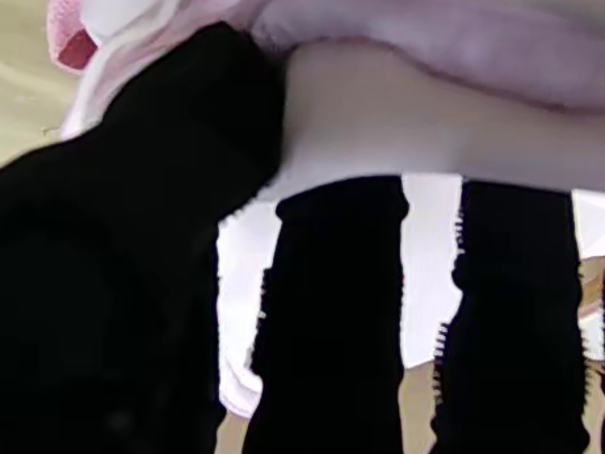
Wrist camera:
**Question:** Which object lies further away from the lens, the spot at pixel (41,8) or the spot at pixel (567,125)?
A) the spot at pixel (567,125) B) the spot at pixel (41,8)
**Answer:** B) the spot at pixel (41,8)

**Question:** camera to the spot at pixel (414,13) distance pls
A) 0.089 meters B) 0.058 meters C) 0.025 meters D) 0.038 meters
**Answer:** A) 0.089 meters

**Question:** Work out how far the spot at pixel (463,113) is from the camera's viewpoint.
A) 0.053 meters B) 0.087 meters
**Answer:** B) 0.087 meters

